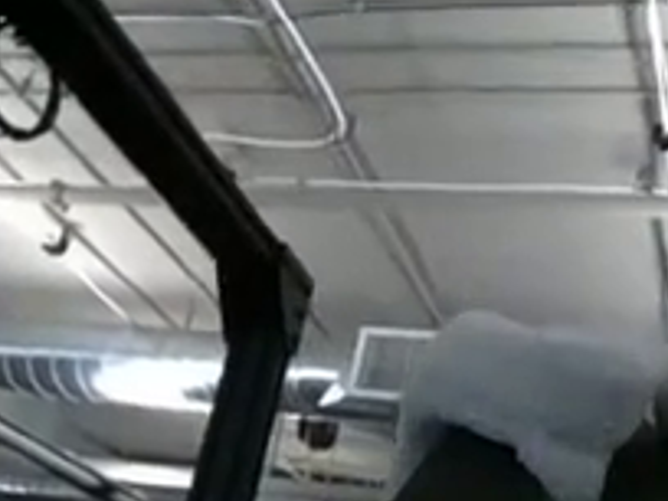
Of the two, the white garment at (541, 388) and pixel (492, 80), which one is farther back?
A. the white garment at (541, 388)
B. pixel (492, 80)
B
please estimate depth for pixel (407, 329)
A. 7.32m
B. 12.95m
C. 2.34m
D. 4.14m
D
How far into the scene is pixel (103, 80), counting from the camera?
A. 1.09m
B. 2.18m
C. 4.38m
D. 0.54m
D
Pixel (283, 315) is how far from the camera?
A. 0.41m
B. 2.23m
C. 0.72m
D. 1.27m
C
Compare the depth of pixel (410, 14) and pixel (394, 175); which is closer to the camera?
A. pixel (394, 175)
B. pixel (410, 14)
B
